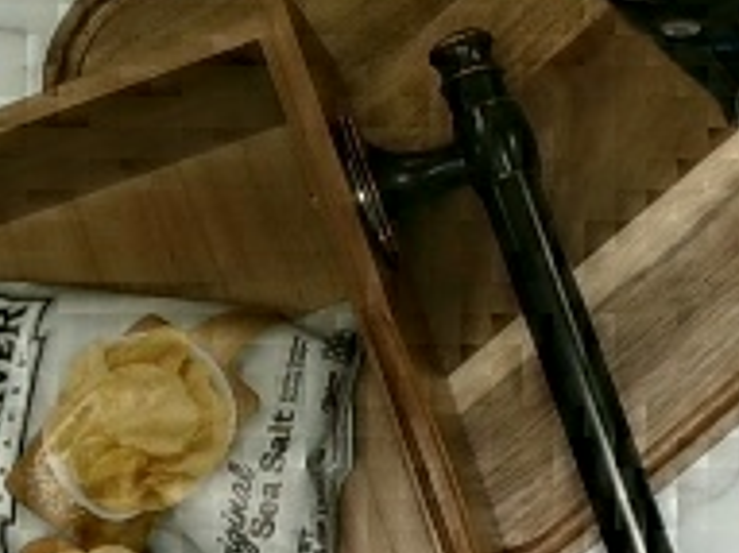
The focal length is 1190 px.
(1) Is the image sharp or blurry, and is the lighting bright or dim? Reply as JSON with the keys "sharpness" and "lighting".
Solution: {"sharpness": "blurry", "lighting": "dim"}
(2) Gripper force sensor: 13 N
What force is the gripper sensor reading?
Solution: The gripper force sensor reads 13 N.
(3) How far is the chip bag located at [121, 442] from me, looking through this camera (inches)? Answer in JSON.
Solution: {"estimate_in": 17.3}
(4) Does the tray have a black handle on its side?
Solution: Yes, a black handle is attached to the side of the tray.
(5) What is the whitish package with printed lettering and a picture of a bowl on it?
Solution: A bag of chips
